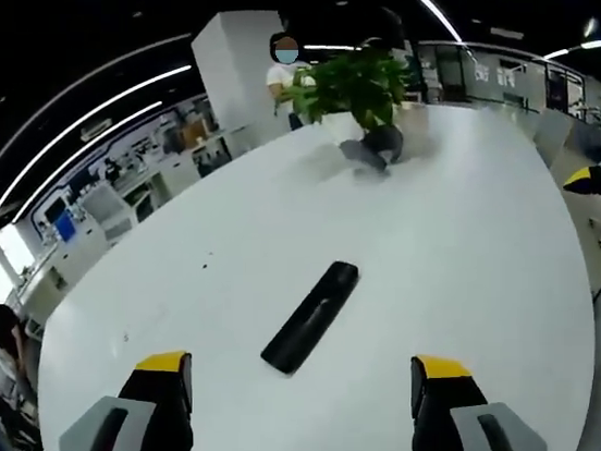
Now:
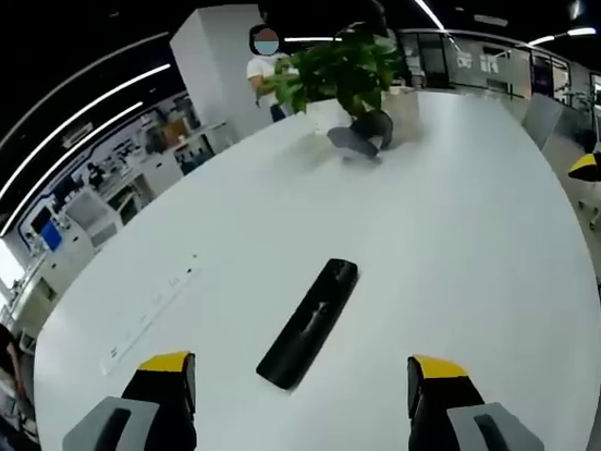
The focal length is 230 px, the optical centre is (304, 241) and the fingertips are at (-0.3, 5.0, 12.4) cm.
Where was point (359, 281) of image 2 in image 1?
[360, 282]
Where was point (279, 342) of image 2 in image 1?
[282, 332]
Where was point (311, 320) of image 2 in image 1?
[313, 313]
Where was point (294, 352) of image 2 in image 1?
[296, 340]
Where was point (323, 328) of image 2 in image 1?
[324, 321]
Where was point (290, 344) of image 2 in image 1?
[293, 334]
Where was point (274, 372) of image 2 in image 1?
[277, 357]
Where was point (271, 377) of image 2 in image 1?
[274, 362]
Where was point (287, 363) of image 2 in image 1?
[290, 350]
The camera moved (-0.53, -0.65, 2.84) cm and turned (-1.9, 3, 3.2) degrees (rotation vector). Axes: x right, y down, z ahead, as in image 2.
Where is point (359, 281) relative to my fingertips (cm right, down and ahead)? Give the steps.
In image 1: (360, 282)
Lens distortion: small
With the camera's turn undone = (360, 282) rotated by (1.9, -3, -3.2) degrees = (349, 271)
Parallax in x = 349 - 359 = -10 px
Pixels from centre = 349 - 304 = 45 px
Depth = (focal length * move right - pixels from centre * move ahead) / parallax = (230 * (-0.53) - 45 * 2.84) / (-10) = (-121.9 - 127.8) / (-10) = -249.7 / (-10) = 25.0 cm
Right of the camera ≈ 6.2 cm
Down from the camera ≈ 4.4 cm
From the fingertips = (right, down, depth) - fingertips = (6.2, 4.4, 25.0) - (-0.3, 5.0, 12.4) = (6.5, -0.6, 12.6) cm
Would closing now pinch that exact spot? no
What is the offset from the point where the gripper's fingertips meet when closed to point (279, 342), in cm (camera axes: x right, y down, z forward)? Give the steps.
In image 1: (282, 332)
Lens distortion: too large to triangulate
Depth ≈ 20.6 cm
Right of the camera ≈ -2.4 cm
Down from the camera ≈ 9.7 cm
From the fingertips = (right, down, depth) - fingertips = (-2.4, 9.7, 20.6) - (-0.3, 5.0, 12.4) = (-2.1, 4.7, 8.2) cm
Would closing now pinch that exact spot? no
